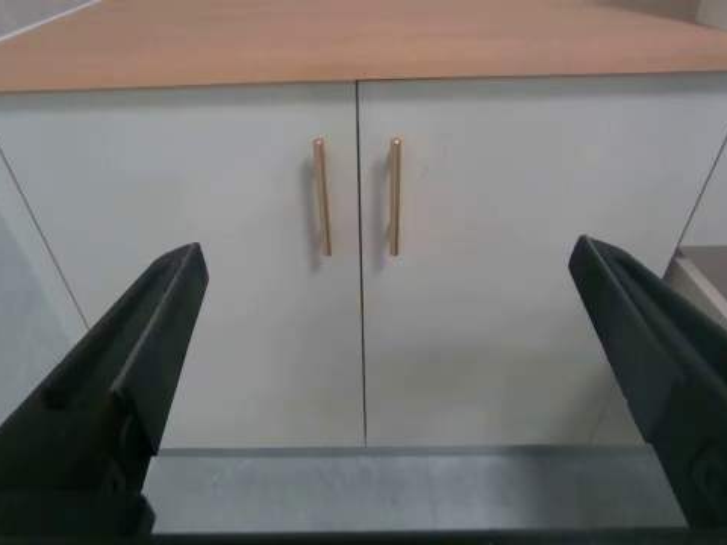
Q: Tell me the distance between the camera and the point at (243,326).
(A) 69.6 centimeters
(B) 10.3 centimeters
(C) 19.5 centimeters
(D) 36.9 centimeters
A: (A) 69.6 centimeters
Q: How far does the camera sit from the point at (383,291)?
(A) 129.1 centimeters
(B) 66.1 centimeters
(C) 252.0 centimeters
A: (B) 66.1 centimeters
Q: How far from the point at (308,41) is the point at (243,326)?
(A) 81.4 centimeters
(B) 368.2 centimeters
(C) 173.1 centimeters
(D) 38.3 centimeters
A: (D) 38.3 centimeters
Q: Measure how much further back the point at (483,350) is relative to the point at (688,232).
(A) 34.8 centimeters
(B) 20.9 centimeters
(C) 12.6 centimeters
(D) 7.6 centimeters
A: (C) 12.6 centimeters
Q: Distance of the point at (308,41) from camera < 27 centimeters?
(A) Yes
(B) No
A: (B) No
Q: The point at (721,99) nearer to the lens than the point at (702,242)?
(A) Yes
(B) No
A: (A) Yes
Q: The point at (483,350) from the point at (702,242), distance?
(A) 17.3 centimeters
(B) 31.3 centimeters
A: (B) 31.3 centimeters
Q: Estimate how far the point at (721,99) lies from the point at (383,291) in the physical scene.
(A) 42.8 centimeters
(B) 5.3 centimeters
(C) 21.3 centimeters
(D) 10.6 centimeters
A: (A) 42.8 centimeters
